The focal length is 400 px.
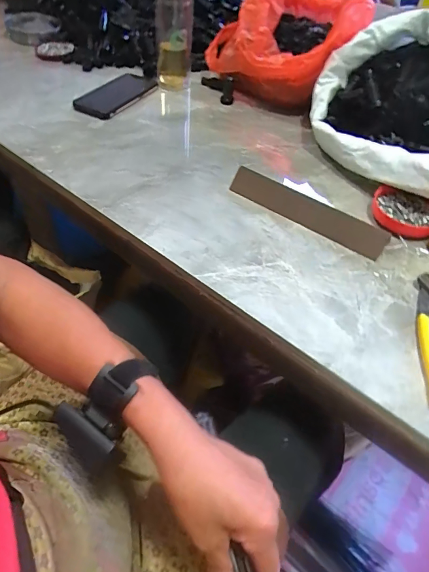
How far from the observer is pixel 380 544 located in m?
0.979

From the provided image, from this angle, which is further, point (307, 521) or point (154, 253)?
point (307, 521)

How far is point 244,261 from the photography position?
469 millimetres

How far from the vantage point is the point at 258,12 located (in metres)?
0.716

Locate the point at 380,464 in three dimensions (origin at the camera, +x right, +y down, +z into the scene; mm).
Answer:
(450, 486, 1095)

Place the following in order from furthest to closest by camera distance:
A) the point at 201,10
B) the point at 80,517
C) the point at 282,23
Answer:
the point at 201,10, the point at 282,23, the point at 80,517

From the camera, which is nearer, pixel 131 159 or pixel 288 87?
pixel 131 159

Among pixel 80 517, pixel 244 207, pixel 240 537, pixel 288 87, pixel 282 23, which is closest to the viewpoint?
pixel 240 537

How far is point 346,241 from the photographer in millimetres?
503

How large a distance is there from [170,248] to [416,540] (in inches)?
39.60

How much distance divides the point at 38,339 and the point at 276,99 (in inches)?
23.33

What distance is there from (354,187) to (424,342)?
0.894ft

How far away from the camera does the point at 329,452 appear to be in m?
0.476

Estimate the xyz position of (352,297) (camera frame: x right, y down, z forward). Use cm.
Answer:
(15.4, 1.2, 45.0)

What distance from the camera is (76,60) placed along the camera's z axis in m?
0.859

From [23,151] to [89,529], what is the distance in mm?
524

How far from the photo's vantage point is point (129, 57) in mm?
853

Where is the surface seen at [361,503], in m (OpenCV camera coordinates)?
(0.378, 0.562, 1.037)

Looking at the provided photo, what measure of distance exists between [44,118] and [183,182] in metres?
0.299

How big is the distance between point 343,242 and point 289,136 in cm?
28.6

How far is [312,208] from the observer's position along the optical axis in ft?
1.695

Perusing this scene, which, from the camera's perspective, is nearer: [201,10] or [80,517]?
[80,517]

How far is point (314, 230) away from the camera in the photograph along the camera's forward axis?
1.715ft
